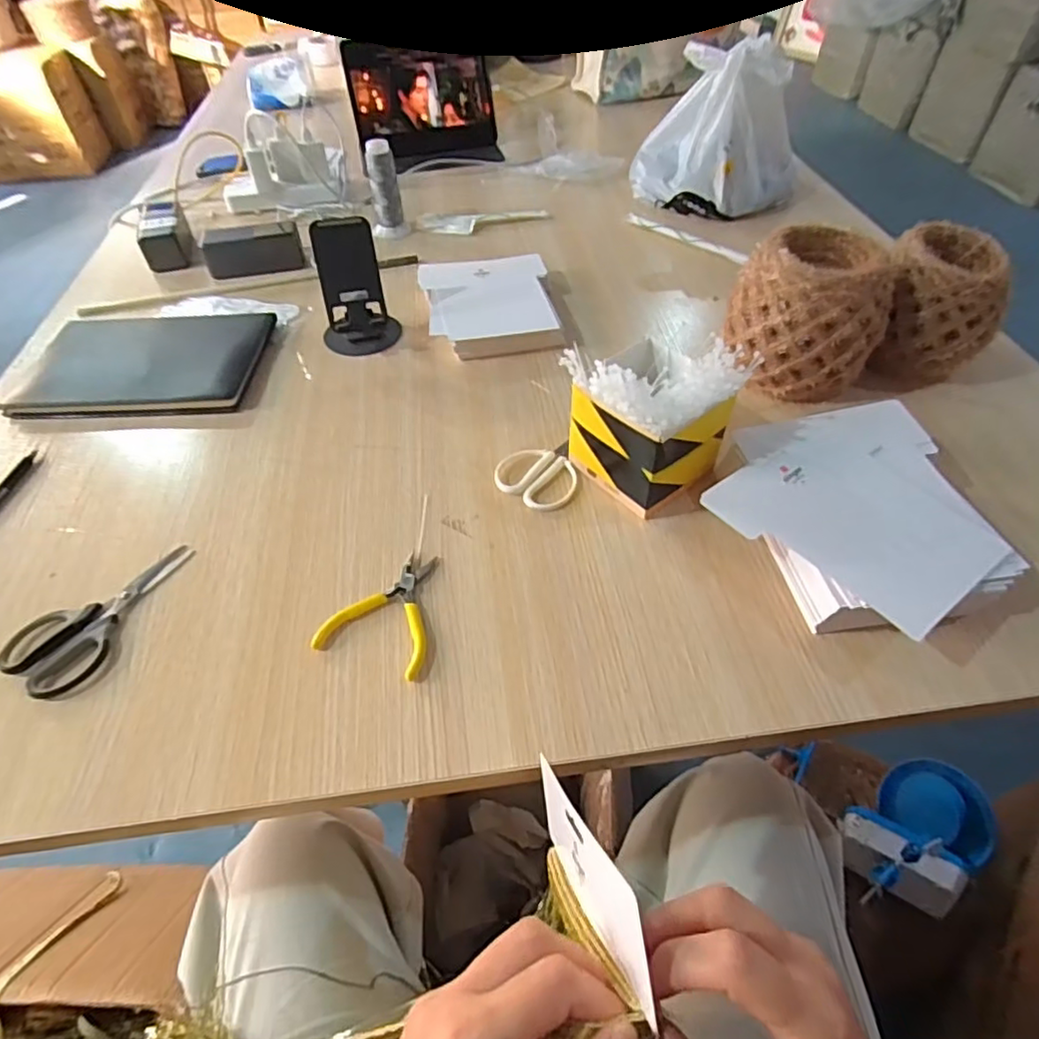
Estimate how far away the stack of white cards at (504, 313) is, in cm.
77.7
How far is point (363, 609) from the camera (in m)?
0.491
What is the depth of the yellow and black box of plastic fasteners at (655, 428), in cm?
54.4
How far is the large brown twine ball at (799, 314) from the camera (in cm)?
64.4
